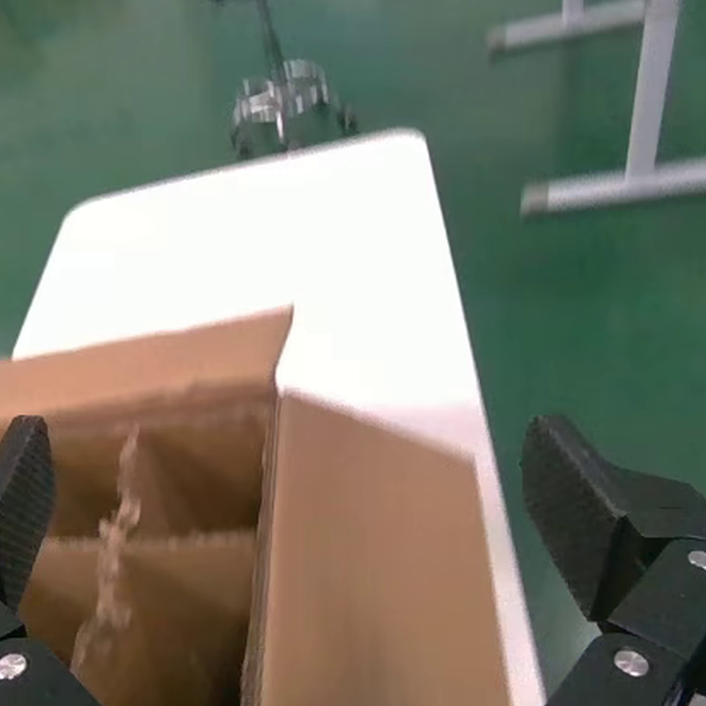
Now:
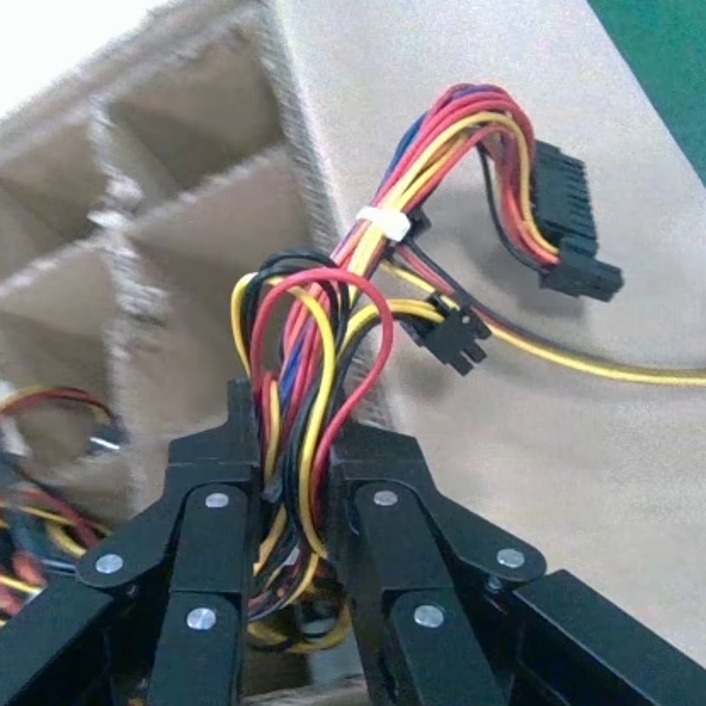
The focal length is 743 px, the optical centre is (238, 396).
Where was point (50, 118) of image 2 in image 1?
[95, 425]
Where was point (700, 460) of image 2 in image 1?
out of view
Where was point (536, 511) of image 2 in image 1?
out of view
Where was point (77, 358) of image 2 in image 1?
[49, 613]
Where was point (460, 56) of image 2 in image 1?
[401, 506]
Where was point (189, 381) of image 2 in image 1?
[126, 682]
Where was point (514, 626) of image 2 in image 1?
on the gripper
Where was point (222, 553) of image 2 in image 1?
on the gripper
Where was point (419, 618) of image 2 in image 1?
on the gripper
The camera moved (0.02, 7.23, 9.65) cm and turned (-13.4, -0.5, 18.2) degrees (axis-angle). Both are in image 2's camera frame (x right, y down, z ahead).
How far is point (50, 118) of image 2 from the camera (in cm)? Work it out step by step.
Match in image 1: (95, 425)
Lens distortion: small
Without the rotation = (95, 425) rotated by (13.4, 0.5, -18.2) degrees = (89, 296)
Parallax in y = 296 - 118 = 178 px
Pixels from centre = 296 - 396 = -100 px
Depth = (focal length * move down - pixels from centre * move ahead) / parallax = (743 * 7.23 - (-100) * 9.65) / 178 = (5371.89 - (-965)) / 178 = 6336.89 / 178 = 35.6 cm
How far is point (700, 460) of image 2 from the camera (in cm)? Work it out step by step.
Match in image 1: out of view, so can't triangulate
Depth by eye ~ 21.3 cm
